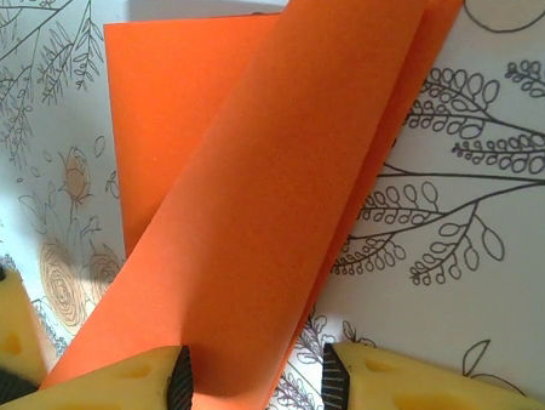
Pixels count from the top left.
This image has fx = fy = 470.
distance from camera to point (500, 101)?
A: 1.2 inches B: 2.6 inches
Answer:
B: 2.6 inches
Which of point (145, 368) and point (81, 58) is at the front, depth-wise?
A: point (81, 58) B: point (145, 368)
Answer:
B: point (145, 368)
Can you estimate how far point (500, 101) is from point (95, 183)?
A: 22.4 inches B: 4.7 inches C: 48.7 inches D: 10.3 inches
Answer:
B: 4.7 inches
